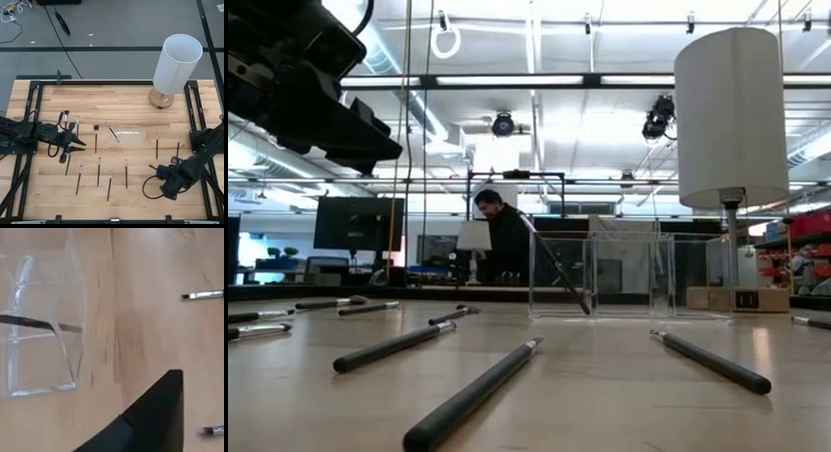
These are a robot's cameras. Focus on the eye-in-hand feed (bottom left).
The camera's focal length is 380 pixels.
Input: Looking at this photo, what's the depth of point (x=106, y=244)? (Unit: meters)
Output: Looks like 0.404 m.
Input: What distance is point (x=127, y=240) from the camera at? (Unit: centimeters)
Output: It's roughly 40.7 cm from the lens.
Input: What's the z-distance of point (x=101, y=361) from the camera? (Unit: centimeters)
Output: Depth: 29.5 cm.
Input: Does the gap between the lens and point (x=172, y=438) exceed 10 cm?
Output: Nope
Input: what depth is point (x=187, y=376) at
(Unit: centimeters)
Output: Around 27.5 cm.
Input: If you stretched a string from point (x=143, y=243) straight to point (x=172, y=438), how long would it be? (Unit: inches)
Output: I get 13.5 in.
